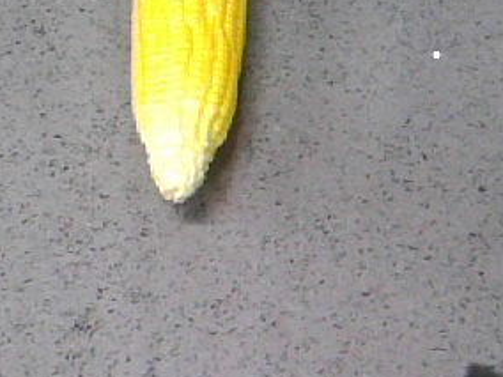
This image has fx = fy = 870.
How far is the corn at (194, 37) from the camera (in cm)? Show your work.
True size ≈ 4.5 cm
Edge pixels: (133, 35), (243, 39)
Size in the image = sqrt((243 - 133)^2 + (39 - 35)^2) = 110 px
Distance = focal length * true size / size in the image = 870 * 4.5 / 110 = 35.6 cm
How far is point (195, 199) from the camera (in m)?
0.350
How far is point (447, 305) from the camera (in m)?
0.320
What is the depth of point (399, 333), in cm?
31.2
